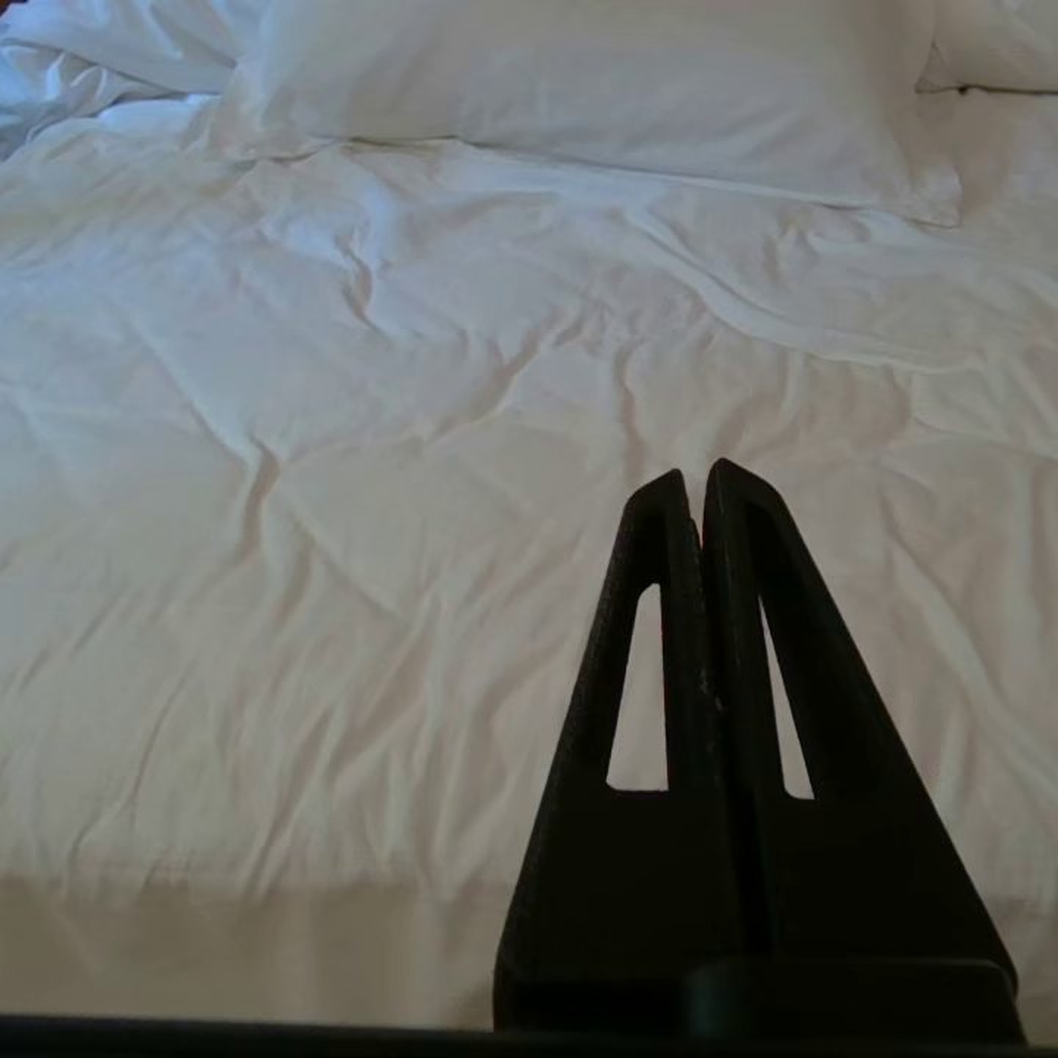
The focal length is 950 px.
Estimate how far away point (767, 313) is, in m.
0.778
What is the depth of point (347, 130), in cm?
103.8
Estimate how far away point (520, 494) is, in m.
0.616
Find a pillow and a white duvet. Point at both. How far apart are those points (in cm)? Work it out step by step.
Pillow: at (745, 93), depth ≈ 93.2 cm
White duvet: at (150, 490), depth ≈ 62.9 cm
Offset in the image plane ≈ 60.0 cm
Depth offset = 93.2 - 62.9 = 30.3 cm
Straight-line distance = √(offset in the image plane² + depth offset²) = √(60.0² + 30.3²) = 67.2 cm
